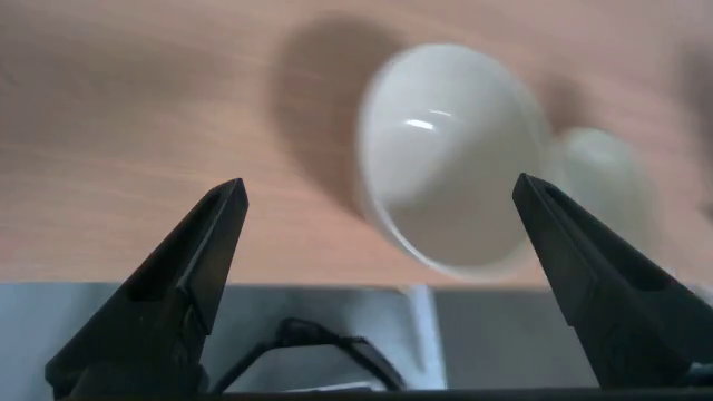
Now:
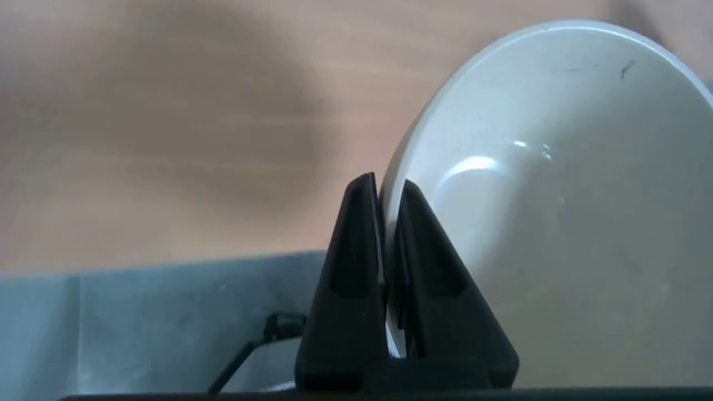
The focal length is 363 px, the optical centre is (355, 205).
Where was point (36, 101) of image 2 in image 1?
[114, 117]
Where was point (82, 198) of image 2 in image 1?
[144, 218]
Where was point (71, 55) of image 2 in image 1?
[152, 72]
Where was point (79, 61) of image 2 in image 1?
[159, 79]
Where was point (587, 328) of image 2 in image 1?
out of view
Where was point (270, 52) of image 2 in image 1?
[340, 84]
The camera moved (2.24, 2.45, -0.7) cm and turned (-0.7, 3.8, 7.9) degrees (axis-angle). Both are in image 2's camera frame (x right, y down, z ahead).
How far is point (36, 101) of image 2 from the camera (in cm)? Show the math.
Match in image 1: (114, 117)
Lens distortion: small
Corrected for the turn = (114, 117) rotated by (0.7, -3.8, -7.9) degrees = (66, 145)
Disparity in y = 145 - 101 = 44 px
Pixels from centre = 145 - 205 = -60 px
Depth = (focal length * move down - pixels from centre * move ahead) / disparity = (363 * 2.45 - (-60) * (-0.7)) / 44 = (889.35 - 42) / 44 = 847.35 / 44 = 19.3 cm
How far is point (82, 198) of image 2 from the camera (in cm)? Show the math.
Match in image 1: (144, 218)
Lens distortion: small
Corrected for the turn = (144, 218) rotated by (0.7, -3.8, -7.9) degrees = (114, 246)
Disparity in y = 246 - 198 = 48 px
Pixels from centre = 246 - 205 = 41 px
Depth = (focal length * move down - pixels from centre * move ahead) / disparity = (363 * 2.45 - 41 * (-0.7)) / 48 = (889.35 - (-28.7)) / 48 = 918.05 / 48 = 19.1 cm
